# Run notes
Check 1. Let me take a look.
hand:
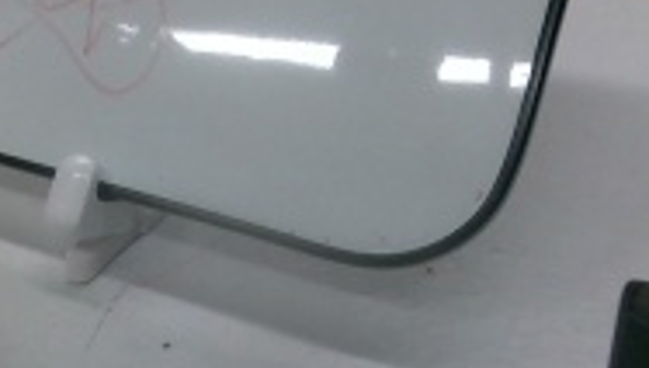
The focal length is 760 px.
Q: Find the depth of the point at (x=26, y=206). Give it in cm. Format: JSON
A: {"answer_cm": 23.5}
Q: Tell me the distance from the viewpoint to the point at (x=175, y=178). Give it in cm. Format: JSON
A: {"answer_cm": 19.3}
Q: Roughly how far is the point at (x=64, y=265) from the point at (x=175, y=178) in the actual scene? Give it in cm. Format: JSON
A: {"answer_cm": 4.8}
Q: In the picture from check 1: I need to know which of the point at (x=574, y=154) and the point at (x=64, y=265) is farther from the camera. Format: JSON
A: {"answer": "point at (x=574, y=154)"}
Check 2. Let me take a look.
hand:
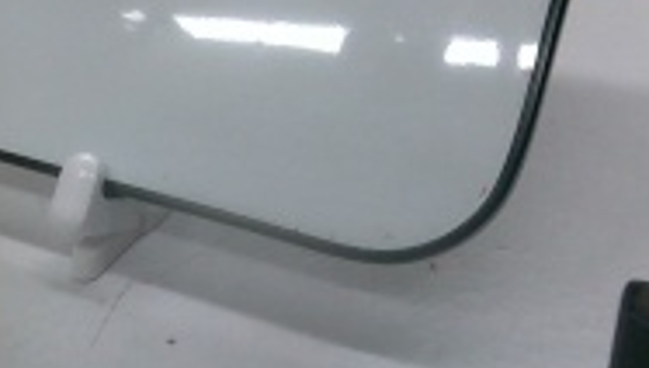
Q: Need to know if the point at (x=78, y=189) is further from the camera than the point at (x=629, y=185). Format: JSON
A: {"answer": false}
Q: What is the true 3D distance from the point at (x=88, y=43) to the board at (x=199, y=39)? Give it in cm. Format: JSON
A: {"answer_cm": 3.4}
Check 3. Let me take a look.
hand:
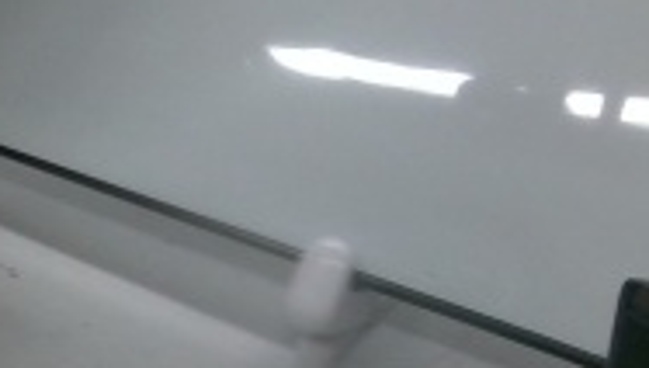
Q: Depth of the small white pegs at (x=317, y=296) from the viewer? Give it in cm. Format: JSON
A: {"answer_cm": 17.4}
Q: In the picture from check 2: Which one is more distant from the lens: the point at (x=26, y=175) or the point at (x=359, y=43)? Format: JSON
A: {"answer": "point at (x=26, y=175)"}
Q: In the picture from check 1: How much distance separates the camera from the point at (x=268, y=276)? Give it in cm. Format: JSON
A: {"answer_cm": 21.3}
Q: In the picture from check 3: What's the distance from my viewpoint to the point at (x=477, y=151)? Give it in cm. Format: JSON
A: {"answer_cm": 17.7}
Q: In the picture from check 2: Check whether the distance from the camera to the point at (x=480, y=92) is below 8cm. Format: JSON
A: {"answer": false}
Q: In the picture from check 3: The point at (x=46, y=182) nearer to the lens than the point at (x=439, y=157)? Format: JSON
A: {"answer": false}
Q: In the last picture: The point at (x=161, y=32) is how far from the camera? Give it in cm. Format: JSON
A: {"answer_cm": 21.3}
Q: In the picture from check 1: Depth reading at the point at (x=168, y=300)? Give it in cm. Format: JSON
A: {"answer_cm": 20.2}
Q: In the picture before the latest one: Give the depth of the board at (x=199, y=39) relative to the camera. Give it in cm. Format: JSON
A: {"answer_cm": 19.9}
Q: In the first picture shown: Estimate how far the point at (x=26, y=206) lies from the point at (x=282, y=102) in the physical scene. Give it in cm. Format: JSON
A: {"answer_cm": 10.1}
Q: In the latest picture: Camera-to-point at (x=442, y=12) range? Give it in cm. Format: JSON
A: {"answer_cm": 18.7}
